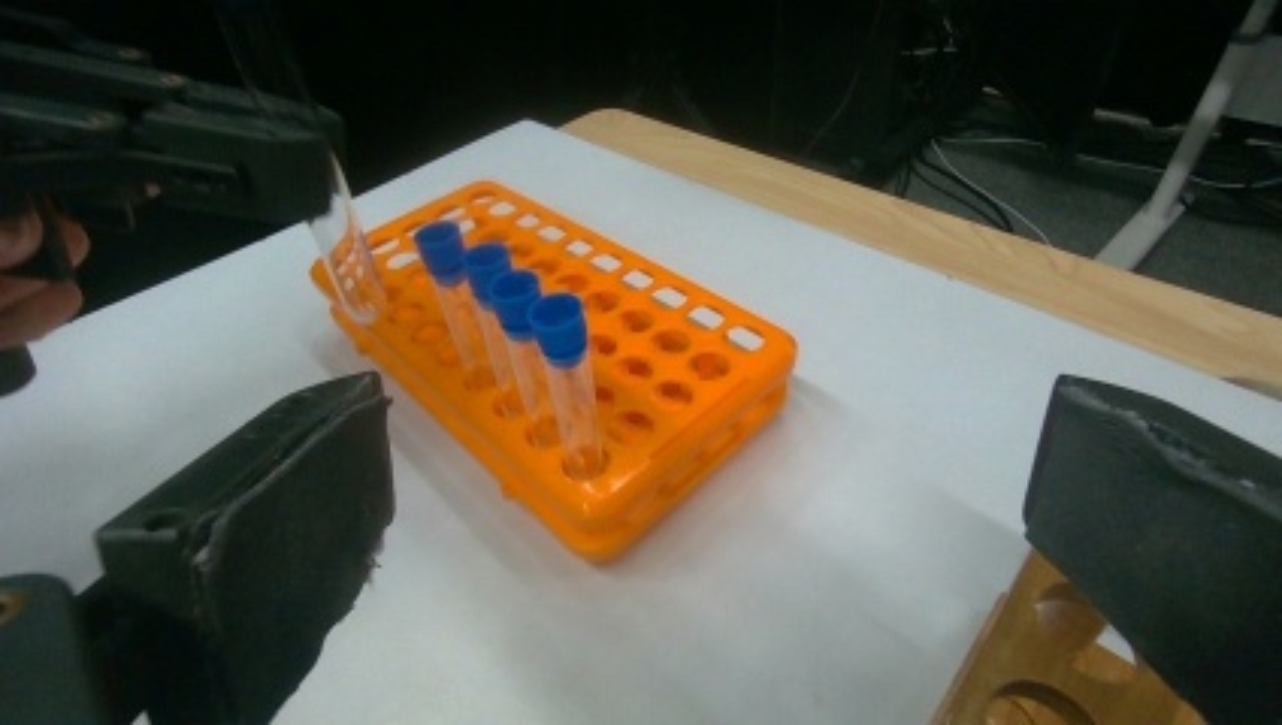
Q: How far is the blue-capped test tube @ (557,324) from me, looking through this camera in mm?
A: 195
Q: How far is the orange rack @ (690,360) from me, looking through this camera in mm?
A: 274
Q: narrower than 80 millimetres, the orange rack @ (690,360)?
A: no
